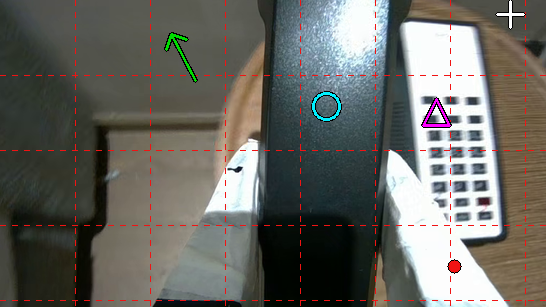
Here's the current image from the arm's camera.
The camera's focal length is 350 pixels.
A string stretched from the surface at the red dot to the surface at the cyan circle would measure 0.051m.
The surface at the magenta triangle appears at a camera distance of 0.306m.
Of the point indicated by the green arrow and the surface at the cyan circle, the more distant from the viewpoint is the point indicated by the green arrow.
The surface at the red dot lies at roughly 0.078m from the camera.
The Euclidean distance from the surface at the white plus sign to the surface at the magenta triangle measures 0.440m.
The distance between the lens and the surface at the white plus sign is 0.597m.
